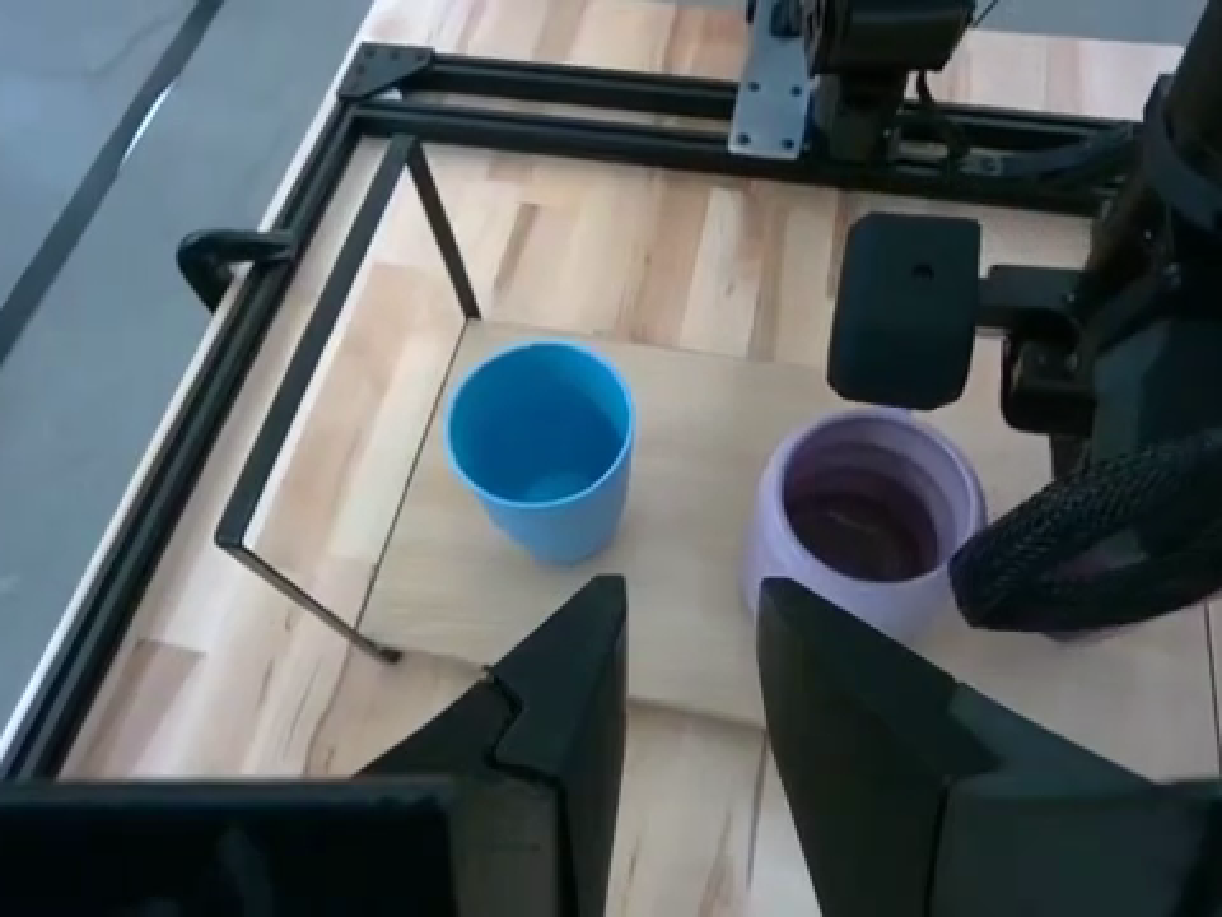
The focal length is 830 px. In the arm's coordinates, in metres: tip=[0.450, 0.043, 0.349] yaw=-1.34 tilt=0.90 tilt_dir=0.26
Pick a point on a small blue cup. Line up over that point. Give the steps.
Small blue cup: at (540, 452)
Going straight down, the gripper lands at: (672, 876)
Error right in the image ≈ -0.061 m
Error up in the image ≈ 0.187 m
Image right, in the arm's axes = (cos(yaw), sin(yaw)) = (cos(-1.34), sin(-1.34)) = (0.229, -0.973)
Image up, in the arm's axes = (-sin(yaw), cos(yaw)) = (0.973, 0.229)
Move = error right · image right + error up · image up = -0.061 · (0.229, -0.973) + 0.187 · (0.973, 0.229) = (0.168, 0.102) m
Target = tip + move = (0.450, 0.043) + (0.168, 0.102) = (0.618, 0.145) m
Length of the move = √(0.168² + 0.102²) = 0.197 m
Already lined up (within 0.02 m)? 0.197 ≥ 0.02, so no
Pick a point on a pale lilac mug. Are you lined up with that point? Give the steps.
Pale lilac mug: at (866, 520)
Going straight down, the gripper lands at: (672, 876)
Error right in the image ≈ 0.095 m
Error up in the image ≈ 0.140 m
Image right, in the arm's axes = (cos(yaw), sin(yaw)) = (cos(-1.34), sin(-1.34)) = (0.229, -0.973)
Image up, in the arm's axes = (-sin(yaw), cos(yaw)) = (0.973, 0.229)
Move = error right · image right + error up · image up = 0.095 · (0.229, -0.973) + 0.140 · (0.973, 0.229) = (0.158, -0.060) m
Target = tip + move = (0.450, 0.043) + (0.158, -0.060) = (0.608, -0.017) m
Length of the move = √(0.158² + (-0.060)²) = 0.169 m
Lined up (within 0.02 m)? 0.169 ≥ 0.02, so no
